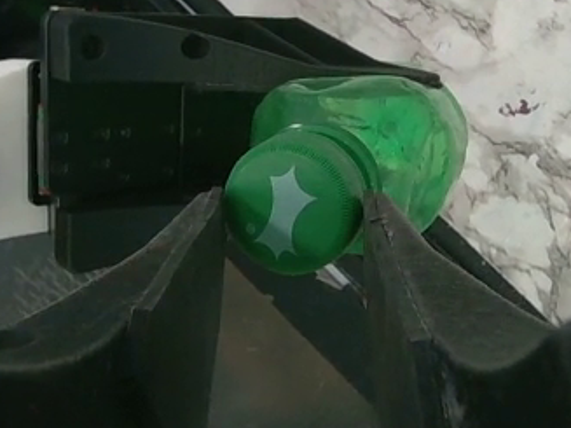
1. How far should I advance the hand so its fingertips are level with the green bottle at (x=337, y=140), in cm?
1.7
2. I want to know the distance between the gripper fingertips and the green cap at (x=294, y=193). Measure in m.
0.007
